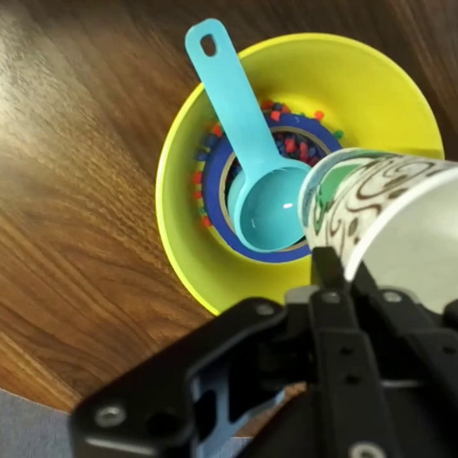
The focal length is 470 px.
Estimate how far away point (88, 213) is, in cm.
30.5
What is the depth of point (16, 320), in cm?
31.0
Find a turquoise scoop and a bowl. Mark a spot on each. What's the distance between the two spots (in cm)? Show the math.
Turquoise scoop: pixel (271, 206), depth ≈ 29.3 cm
Bowl: pixel (374, 95), depth ≈ 29.0 cm
Difference across the image ≈ 9.4 cm
Depth difference = 29.3 − 29.0 = 0.3 cm
Total distance = √(difference across the image² + depth difference²) = √(9.4² + 0.3²) = 9.4 cm
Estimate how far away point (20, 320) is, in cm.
31.0
